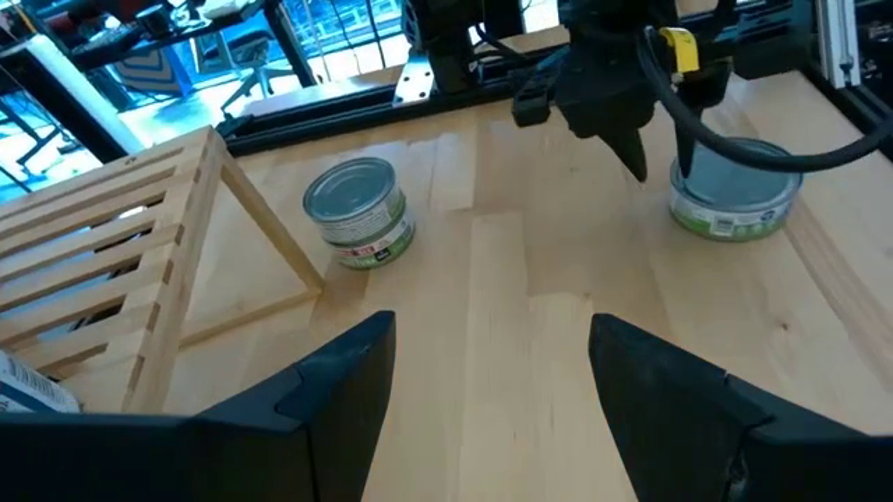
If the image were rotated a full 360 degrees, which side would the green-labelled tin @ (733, 200) be on, left or right? Right.
In a sideways sweep starting at the far left edge of the camera view, does the gripper line up with the silver lid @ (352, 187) after or before its current spot? Before.
